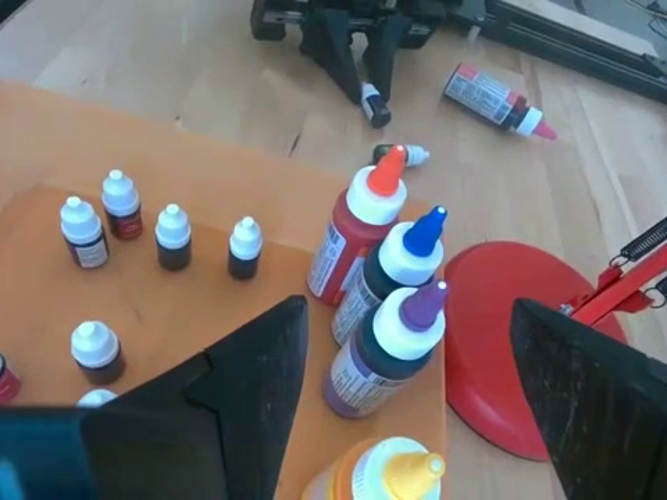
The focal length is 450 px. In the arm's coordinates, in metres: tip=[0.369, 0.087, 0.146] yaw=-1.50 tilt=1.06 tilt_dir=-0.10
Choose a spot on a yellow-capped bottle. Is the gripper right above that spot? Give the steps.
Yellow-capped bottle: pixel (382, 474)
Going straight down, the gripper lands at: (299, 472)
Gap right in the image ≈ 0.013 m
Gap up in the image ≈ -0.020 m
Image right, in the arm's axes = (cos(yaw), sin(yaw)) = (cos(-1.50), sin(-1.50)) = (0.071, -0.997)
Image up, in the arm's axes = (-sin(yaw), cos(yaw)) = (0.997, 0.071)
Move = gap right * image right + gap up * image up = 0.013 * (0.071, -0.997) + (-0.020) * (0.997, 0.071) = (-0.019, -0.014) m
New position = tip + move = (0.369, 0.087) + (-0.019, -0.014) = (0.350, 0.073) m
Distance to move = sqrt((-0.019)^2 + (-0.014)^2) = 0.024 m
Lined up (within 0.02 m)? 0.024 >= 0.02, so no
